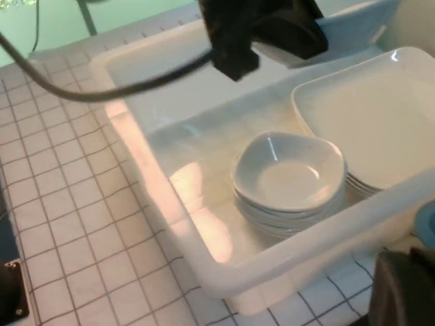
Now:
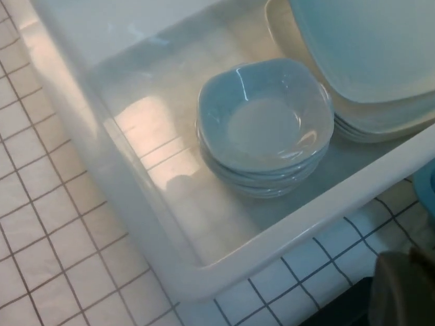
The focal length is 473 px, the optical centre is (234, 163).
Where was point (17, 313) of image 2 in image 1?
[63, 325]
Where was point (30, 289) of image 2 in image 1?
[76, 307]
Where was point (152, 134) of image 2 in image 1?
[193, 187]
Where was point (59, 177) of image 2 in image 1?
[111, 217]
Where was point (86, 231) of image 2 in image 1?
[130, 261]
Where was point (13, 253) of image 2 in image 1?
[66, 275]
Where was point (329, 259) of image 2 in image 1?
[344, 298]
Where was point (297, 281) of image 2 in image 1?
[314, 316]
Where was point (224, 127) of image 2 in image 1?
[256, 176]
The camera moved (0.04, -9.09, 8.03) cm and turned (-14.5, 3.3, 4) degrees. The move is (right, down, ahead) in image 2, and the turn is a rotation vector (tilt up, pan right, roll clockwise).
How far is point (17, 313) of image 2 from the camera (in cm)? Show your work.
Same point in image 1: (63, 325)
Lens distortion: small
Without the rotation = (63, 325) rotated by (14.5, -3.3, -4) degrees = (49, 213)
Disparity in y = 213 − 313 = -100 px
Pixels from centre = 213 − 163 = 50 px
Depth = (focal length × move down − pixels from centre × move ahead) / disparity = (473 × (-9.09) − 50 × 8.03) / (-100) = (-4299.57 − 401.5) / (-100) = -4701.07 / (-100) = 47.0 cm
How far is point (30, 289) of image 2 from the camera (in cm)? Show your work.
Same point in image 1: (76, 307)
Lens distortion: small
Without the rotation = (76, 307) rotated by (14.5, -3.3, -4) degrees = (59, 196)
Disparity in y = 196 − 289 = -93 px
Pixels from centre = 196 − 163 = 33 px
Depth = (focal length × move down − pixels from centre × move ahead) / disparity = (473 × (-9.09) − 33 × 8.03) / (-93) = (-4299.57 − 264.99) / (-93) = -4564.56 / (-93) = 49.1 cm
